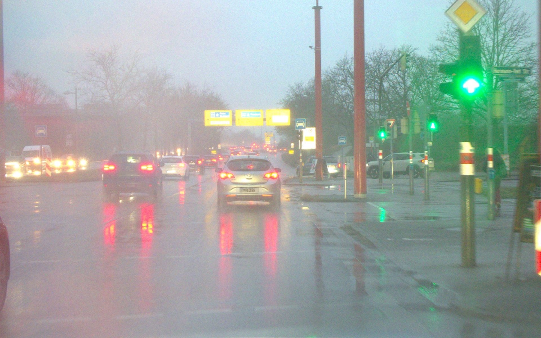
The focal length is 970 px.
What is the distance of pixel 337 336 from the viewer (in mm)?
8266

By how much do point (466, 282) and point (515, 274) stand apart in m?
0.48

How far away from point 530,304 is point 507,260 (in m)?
0.47

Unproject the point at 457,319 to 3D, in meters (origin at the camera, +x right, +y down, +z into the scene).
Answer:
(1.86, 1.51, 9.54)

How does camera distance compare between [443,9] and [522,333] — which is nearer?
[522,333]

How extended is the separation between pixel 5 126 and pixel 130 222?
50.5ft

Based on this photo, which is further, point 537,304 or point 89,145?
point 89,145

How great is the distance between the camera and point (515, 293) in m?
9.39

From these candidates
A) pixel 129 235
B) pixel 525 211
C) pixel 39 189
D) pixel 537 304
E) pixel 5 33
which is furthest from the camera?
pixel 5 33

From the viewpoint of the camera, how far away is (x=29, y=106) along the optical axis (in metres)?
45.0

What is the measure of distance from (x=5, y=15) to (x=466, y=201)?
142ft

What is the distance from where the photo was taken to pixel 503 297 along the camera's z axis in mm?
9418

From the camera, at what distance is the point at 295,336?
8193 millimetres

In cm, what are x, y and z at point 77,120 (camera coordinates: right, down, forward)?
(-1017, -239, 5147)

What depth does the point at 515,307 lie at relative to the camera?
9450mm

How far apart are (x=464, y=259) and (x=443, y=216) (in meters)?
0.48

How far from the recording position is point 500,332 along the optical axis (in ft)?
30.9

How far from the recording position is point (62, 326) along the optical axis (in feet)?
28.1

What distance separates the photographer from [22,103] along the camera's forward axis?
44886 mm

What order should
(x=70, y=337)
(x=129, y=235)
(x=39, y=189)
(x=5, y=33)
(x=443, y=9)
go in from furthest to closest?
(x=5, y=33) → (x=39, y=189) → (x=129, y=235) → (x=443, y=9) → (x=70, y=337)

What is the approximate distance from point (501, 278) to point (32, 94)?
38.0 meters

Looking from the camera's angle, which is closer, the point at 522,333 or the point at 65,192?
the point at 522,333

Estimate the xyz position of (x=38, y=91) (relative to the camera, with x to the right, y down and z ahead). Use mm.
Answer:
(-10727, -3449, 45004)
